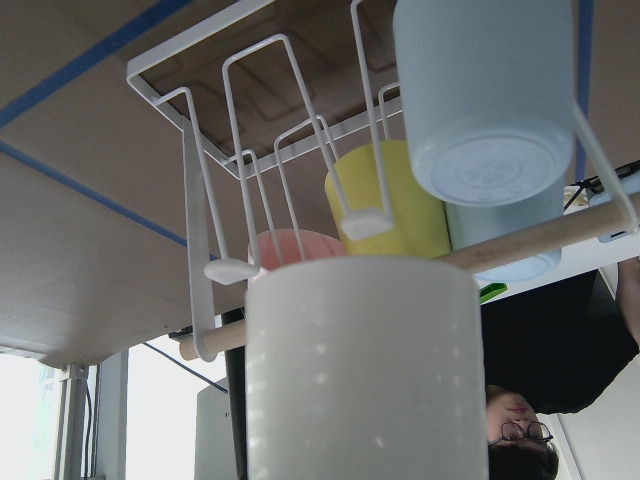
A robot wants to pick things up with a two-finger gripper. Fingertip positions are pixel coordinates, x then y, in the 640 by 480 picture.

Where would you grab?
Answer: [[190, 225], [361, 205]]

